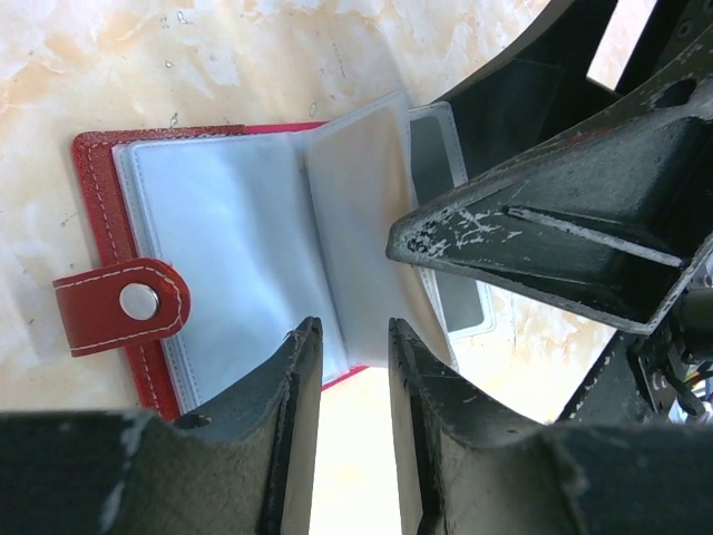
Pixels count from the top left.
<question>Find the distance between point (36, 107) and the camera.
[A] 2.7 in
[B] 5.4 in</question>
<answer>[B]</answer>
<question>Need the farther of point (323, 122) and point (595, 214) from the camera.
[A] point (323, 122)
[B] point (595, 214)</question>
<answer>[A]</answer>
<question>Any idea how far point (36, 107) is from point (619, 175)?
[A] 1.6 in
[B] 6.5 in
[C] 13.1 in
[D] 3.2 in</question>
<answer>[B]</answer>
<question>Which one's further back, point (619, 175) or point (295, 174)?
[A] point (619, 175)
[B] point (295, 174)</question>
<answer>[B]</answer>
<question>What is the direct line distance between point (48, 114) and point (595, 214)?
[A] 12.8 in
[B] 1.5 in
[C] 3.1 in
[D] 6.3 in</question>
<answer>[D]</answer>
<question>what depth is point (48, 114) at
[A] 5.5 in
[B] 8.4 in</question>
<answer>[A]</answer>
